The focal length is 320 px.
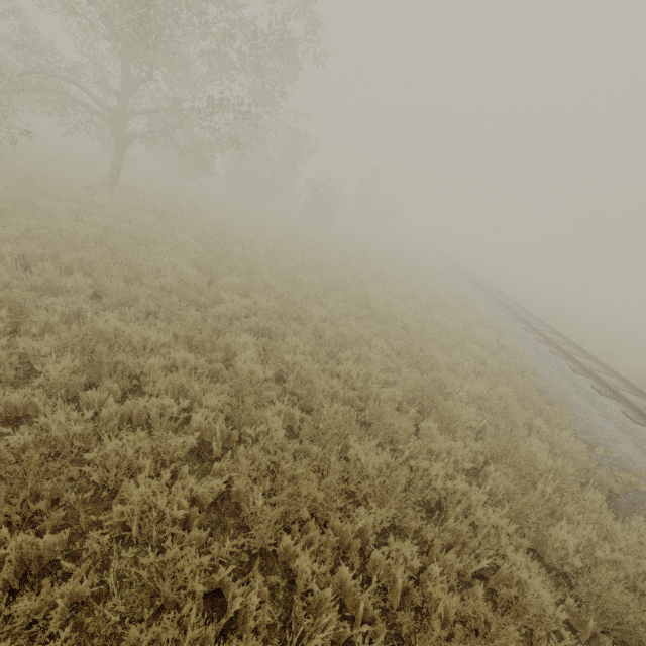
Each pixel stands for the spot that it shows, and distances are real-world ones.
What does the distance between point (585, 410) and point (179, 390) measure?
30.5 feet

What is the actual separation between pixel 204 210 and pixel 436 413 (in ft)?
48.4

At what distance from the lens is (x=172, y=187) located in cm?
1886

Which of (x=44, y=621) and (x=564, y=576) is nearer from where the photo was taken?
(x=44, y=621)

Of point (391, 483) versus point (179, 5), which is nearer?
point (391, 483)

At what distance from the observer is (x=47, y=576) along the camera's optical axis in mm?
2580

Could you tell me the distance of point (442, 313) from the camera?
42.8 ft

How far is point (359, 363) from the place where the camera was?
6.59 meters

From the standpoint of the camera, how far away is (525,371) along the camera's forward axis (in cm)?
946

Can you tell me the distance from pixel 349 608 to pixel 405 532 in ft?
3.93

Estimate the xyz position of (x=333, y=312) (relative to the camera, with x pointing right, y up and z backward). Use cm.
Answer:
(30, 30, -927)

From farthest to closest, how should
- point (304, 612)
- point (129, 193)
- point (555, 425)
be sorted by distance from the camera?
point (129, 193), point (555, 425), point (304, 612)

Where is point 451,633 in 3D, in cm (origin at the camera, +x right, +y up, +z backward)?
(119, -287, -299)

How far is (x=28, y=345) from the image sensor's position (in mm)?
4469

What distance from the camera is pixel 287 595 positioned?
298cm

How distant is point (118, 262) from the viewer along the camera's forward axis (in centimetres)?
752

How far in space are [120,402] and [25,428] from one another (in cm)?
100

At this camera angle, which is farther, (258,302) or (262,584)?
(258,302)

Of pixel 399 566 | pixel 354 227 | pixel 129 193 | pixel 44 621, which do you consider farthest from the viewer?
pixel 354 227

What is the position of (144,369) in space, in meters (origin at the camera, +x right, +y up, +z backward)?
(-2.51, -0.66, -4.56)

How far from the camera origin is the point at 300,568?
2941mm

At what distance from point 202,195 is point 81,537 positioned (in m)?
22.0
